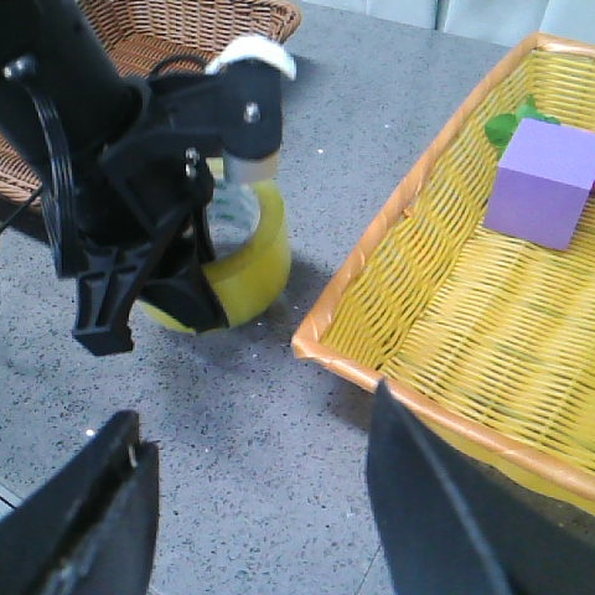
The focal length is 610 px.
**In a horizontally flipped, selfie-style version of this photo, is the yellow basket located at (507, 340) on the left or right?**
left

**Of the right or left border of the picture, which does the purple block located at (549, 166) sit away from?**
left

